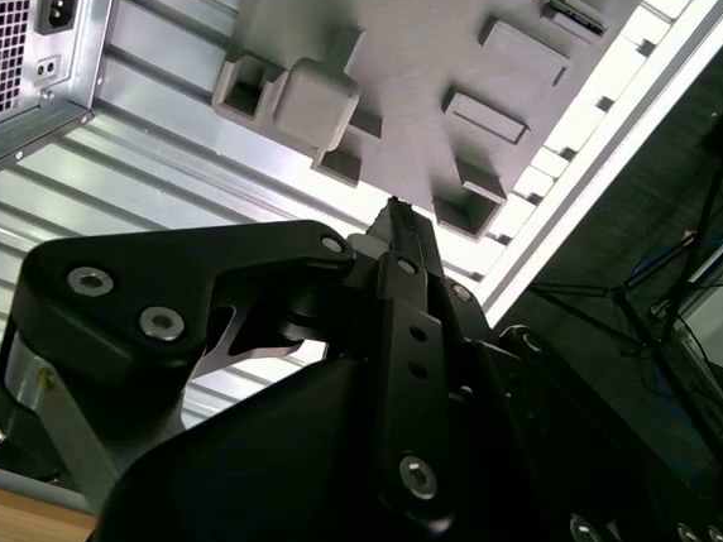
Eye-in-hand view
1. Give me the difference in range between the surface at (x=703, y=252) and the tray at (x=430, y=25), the first being farther. Round it.
78 cm
2. Measure how far the surface at (x=683, y=20) and the tray at (x=430, y=25) are from each other. Round it.
16 cm
3. Depth difference? the surface at (x=683, y=20) vs. the surface at (x=341, y=397). Round it.
22 cm
4. Camera-to-surface at (x=536, y=128) range? Round it.
34 cm
5. Depth estimate for the surface at (x=678, y=12), please. Round it.
30 cm
6. Report the depth value at the surface at (x=434, y=100). Round it.
33 cm
7. For this image, determine the depth of the surface at (x=163, y=150). Round it.
37 cm
